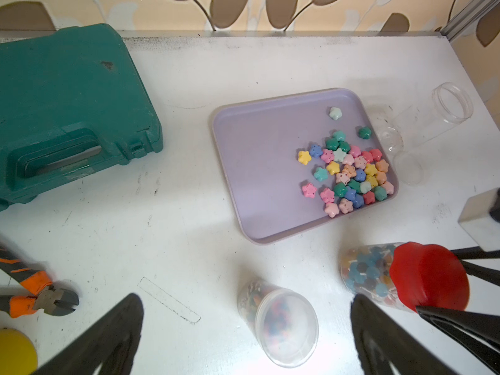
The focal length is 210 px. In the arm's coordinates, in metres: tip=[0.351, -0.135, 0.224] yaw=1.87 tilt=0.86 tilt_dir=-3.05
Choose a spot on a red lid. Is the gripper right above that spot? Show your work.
Red lid: at (428, 275)
Where the gripper would land: (212, 283)
Error right in the picture ≈ 0.194 m
Error up in the picture ≈ 0.009 m
Picture right, in the arm's axes = (cos(yaw), sin(yaw)) = (cos(1.87), sin(1.87)) = (-0.295, 0.956)
Picture up, in the arm's axes = (-sin(yaw), cos(yaw)) = (-0.956, -0.295)
Move = error right × picture right + error up × picture up = 0.194 × (-0.295, 0.956) + 0.009 × (-0.956, -0.295) = (-0.066, 0.183) m
New position = tip + move = (0.351, -0.135) + (-0.066, 0.183) = (0.285, 0.048) m
Distance to move = √((-0.066)² + 0.183²) = 0.195 m
Lined up (within 0.02 m)? 0.195 ≥ 0.02, so no
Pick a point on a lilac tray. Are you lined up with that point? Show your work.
Lilac tray: at (261, 132)
Where the gripper would land: (212, 283)
Error right in the picture ≈ 0.071 m
Error up in the picture ≈ 0.227 m
Picture right, in the arm's axes = (cos(yaw), sin(yaw)) = (cos(1.87), sin(1.87)) = (-0.295, 0.956)
Picture up, in the arm's axes = (-sin(yaw), cos(yaw)) = (-0.956, -0.295)
Move = error right × picture right + error up × picture up = 0.071 × (-0.295, 0.956) + 0.227 × (-0.956, -0.295) = (-0.238, 0.001) m
New position = tip + move = (0.351, -0.135) + (-0.238, 0.001) = (0.113, -0.134) m
Distance to move = √((-0.238)² + 0.001²) = 0.238 m
Lined up (within 0.02 m)? 0.238 ≥ 0.02, so no
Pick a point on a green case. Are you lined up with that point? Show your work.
Green case: at (53, 115)
Where the gripper would land: (212, 283)
Error right in the picture ≈ -0.204 m
Error up in the picture ≈ 0.180 m
Picture right, in the arm's axes = (cos(yaw), sin(yaw)) = (cos(1.87), sin(1.87)) = (-0.295, 0.956)
Picture up, in the arm's axes = (-sin(yaw), cos(yaw)) = (-0.956, -0.295)
Move = error right × picture right + error up × picture up = -0.204 × (-0.295, 0.956) + 0.180 × (-0.956, -0.295) = (-0.112, -0.248) m
New position = tip + move = (0.351, -0.135) + (-0.112, -0.248) = (0.239, -0.383) m
Distance to move = √((-0.112)² + (-0.248)²) = 0.272 m
Lined up (within 0.02 m)? 0.272 ≥ 0.02, so no
